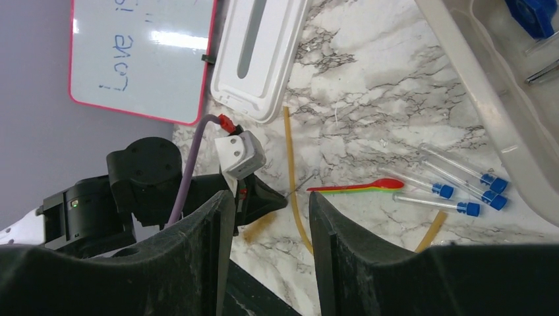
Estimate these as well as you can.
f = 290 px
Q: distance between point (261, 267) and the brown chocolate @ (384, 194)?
I don't see the brown chocolate anywhere in the frame.
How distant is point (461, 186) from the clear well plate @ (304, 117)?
This image doesn't seem to have a clear well plate in it.
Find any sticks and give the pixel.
(358, 188)
